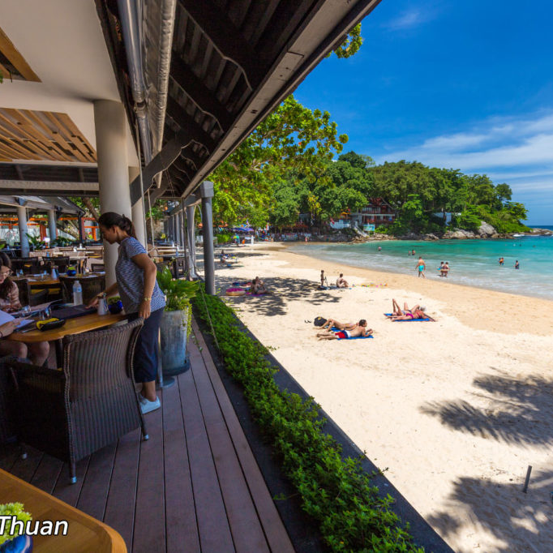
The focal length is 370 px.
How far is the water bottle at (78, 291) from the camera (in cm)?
415.6
